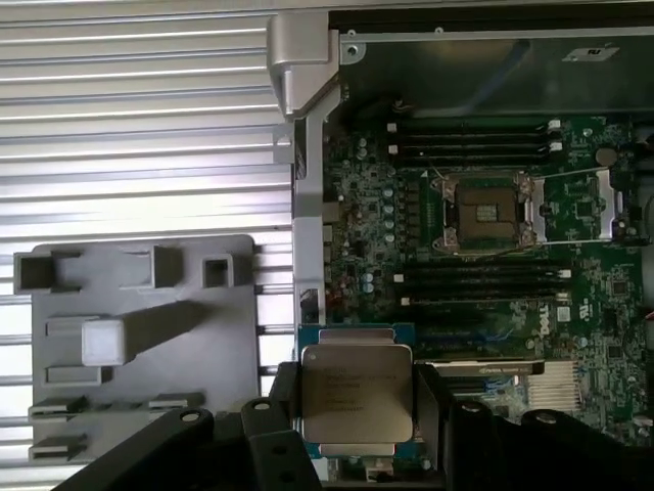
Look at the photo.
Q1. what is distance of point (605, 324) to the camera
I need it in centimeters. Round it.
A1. ~37 centimeters

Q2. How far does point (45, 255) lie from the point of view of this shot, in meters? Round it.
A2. ~0.35 meters

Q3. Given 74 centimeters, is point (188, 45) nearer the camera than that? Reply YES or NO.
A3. YES

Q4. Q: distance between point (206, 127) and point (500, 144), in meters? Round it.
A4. ~0.28 meters

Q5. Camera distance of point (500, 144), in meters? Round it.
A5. ~0.38 meters

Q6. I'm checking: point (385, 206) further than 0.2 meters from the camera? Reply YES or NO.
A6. YES

